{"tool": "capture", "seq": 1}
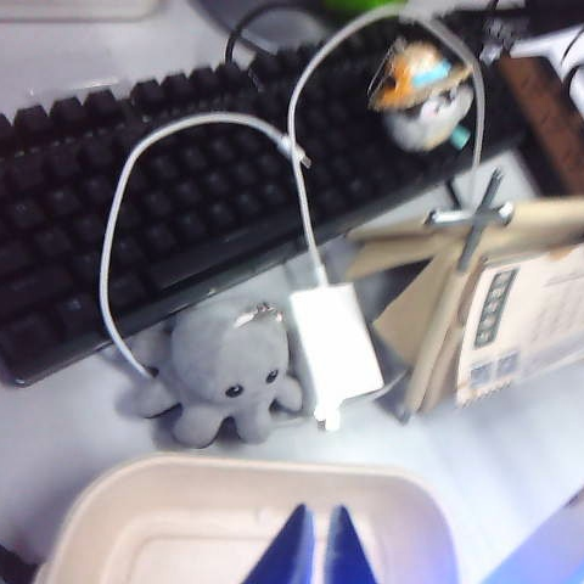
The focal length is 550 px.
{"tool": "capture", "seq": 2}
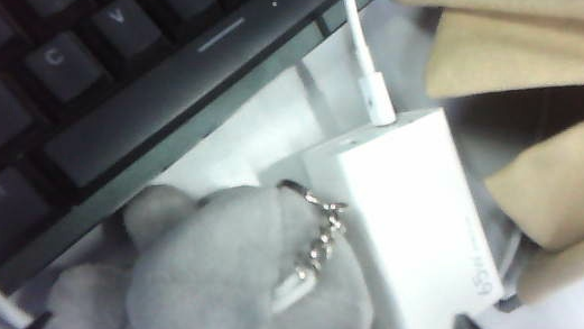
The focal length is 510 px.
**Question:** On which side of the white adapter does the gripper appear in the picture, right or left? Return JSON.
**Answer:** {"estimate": "left"}

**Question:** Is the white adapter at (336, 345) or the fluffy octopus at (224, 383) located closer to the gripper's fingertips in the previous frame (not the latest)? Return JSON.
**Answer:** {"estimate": "fluffy octopus"}

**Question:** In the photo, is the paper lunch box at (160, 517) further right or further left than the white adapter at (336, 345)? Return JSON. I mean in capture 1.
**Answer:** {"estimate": "left"}

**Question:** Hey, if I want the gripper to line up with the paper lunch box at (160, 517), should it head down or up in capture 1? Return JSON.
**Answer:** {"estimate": "down"}

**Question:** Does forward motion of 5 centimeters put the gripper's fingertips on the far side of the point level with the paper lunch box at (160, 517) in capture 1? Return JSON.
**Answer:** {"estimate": false}

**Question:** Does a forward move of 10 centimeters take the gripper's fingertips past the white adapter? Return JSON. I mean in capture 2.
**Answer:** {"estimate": true}

